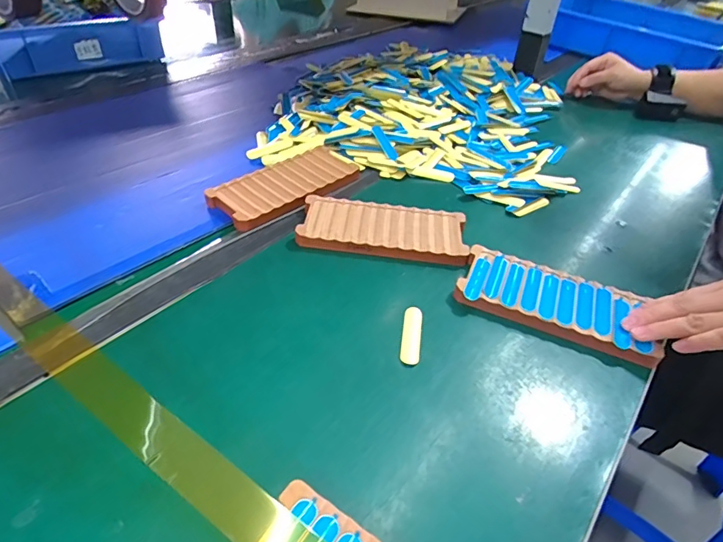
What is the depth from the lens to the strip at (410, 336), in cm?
39.0
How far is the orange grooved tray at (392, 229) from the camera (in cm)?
48.3
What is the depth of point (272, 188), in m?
0.528
